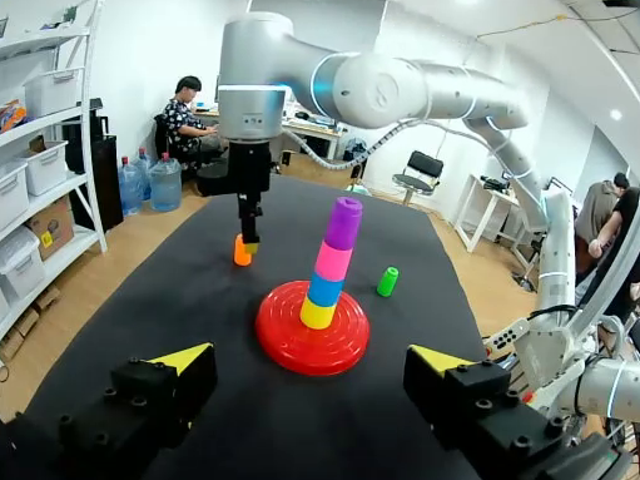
Along the camera's viewing axis, pixel (244, 138) is 335 mm out.
Between pixel (388, 63) and pixel (276, 357), the one that comes first in depth is pixel (388, 63).
The estimated depth of pixel (282, 78) from the camera is 299 mm.
In this photo, of pixel (283, 103) and pixel (153, 93), the more distant one is pixel (153, 93).
Judging by eye, pixel (155, 345) is 292 mm from the camera.
Measured point to point, pixel (283, 103) and pixel (155, 345) are 385 mm apart.
